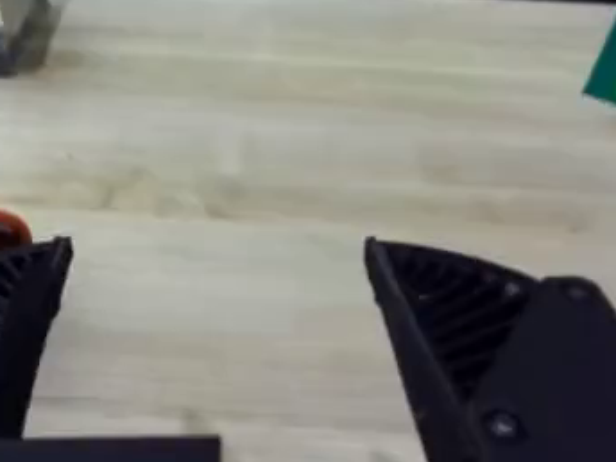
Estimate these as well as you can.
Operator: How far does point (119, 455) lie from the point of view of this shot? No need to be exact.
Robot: 0.10m.
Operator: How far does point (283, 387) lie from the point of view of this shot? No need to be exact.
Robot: 0.35m.
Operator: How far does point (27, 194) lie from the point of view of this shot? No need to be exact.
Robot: 0.41m.
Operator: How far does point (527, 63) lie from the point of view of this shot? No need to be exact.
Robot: 0.59m.
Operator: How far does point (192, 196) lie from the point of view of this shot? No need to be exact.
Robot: 0.43m.
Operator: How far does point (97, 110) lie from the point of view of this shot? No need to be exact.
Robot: 0.48m.
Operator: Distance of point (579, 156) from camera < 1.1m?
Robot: Yep.
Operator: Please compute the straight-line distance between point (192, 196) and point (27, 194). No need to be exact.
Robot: 0.11m.
